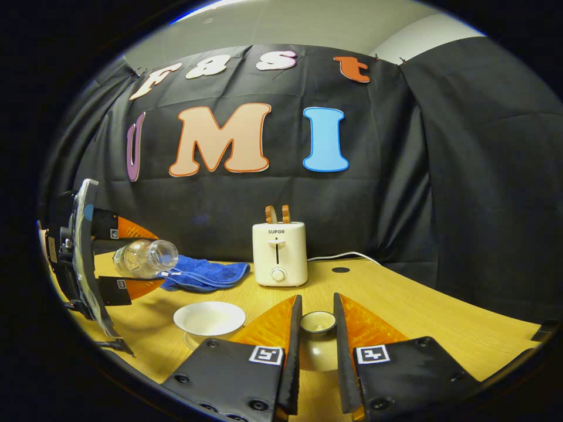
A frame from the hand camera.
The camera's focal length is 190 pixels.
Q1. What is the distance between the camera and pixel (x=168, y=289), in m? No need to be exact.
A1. 0.35 m

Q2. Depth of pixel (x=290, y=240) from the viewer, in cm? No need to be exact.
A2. 44 cm

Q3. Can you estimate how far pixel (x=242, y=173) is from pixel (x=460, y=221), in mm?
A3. 819 mm

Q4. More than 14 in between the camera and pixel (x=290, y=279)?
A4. yes

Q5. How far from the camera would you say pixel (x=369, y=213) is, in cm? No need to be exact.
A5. 65 cm

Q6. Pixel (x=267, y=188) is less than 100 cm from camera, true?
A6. yes

